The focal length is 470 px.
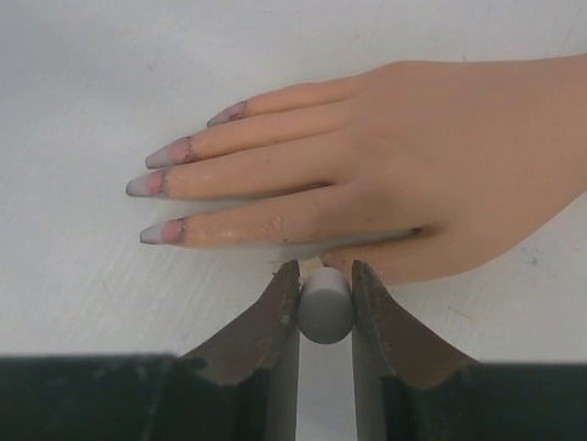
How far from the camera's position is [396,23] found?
20.9 centimetres

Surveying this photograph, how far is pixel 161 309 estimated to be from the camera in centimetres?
19.4

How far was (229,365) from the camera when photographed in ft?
0.24

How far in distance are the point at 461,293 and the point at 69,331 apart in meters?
0.16

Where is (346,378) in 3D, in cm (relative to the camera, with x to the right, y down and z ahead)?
(2.1, 6.1, 18.1)

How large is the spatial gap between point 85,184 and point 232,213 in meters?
0.07

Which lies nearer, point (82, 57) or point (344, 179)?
point (344, 179)

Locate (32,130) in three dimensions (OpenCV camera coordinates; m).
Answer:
(-0.115, -0.040, 0.217)

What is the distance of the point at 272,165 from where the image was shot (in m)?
0.18

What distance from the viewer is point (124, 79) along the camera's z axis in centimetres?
21.7

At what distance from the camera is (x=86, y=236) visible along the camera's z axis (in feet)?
0.67

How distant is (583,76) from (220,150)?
13.7 cm

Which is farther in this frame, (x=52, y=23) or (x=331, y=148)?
(x=52, y=23)

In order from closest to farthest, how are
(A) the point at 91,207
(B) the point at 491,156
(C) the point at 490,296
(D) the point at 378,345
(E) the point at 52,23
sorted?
(D) the point at 378,345, (B) the point at 491,156, (C) the point at 490,296, (A) the point at 91,207, (E) the point at 52,23

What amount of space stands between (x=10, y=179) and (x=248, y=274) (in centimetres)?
11.3

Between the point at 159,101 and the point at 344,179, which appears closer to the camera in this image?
the point at 344,179

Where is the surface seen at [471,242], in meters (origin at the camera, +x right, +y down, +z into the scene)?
(0.063, 0.008, 0.163)

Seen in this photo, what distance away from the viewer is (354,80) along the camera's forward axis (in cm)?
18.6

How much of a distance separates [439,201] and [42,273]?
162mm

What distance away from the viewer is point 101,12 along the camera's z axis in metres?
0.23

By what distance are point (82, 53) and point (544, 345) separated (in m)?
0.23

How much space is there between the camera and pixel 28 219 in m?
0.21

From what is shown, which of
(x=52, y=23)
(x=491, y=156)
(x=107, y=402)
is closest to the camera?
(x=107, y=402)
